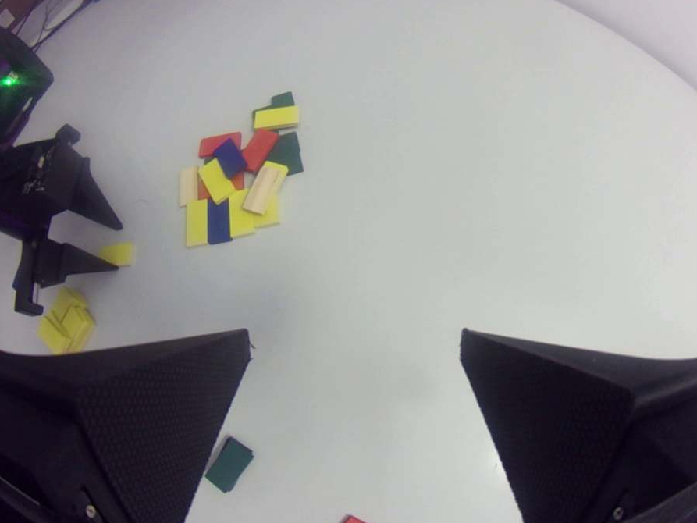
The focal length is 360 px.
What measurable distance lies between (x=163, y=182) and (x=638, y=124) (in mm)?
528

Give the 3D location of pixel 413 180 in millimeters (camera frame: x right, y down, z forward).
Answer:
(53, -67, 288)

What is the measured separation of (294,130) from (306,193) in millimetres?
68

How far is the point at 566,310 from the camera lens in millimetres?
246

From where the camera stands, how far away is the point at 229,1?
1.317 ft

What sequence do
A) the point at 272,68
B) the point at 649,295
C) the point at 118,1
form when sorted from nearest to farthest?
the point at 649,295 → the point at 272,68 → the point at 118,1

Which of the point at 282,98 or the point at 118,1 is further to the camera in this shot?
the point at 118,1

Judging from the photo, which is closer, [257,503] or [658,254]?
[257,503]

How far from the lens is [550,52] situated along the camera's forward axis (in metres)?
0.328

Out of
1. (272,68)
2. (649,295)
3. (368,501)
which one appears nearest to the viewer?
(368,501)

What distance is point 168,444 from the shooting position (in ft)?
0.213

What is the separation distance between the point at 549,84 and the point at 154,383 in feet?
1.382

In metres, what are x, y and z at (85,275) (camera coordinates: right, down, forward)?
(-0.266, 0.017, 0.289)

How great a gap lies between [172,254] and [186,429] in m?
0.247

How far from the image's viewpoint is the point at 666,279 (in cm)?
24.2

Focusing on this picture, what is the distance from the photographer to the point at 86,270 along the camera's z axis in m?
0.238

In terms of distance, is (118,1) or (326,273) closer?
(326,273)

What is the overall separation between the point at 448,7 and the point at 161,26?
422mm

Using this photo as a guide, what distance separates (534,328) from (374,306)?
0.412 ft

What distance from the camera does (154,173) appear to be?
314mm

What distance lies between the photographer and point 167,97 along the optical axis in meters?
0.346

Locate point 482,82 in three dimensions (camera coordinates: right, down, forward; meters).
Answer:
(0.137, -0.184, 0.316)

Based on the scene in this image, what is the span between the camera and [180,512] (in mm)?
65
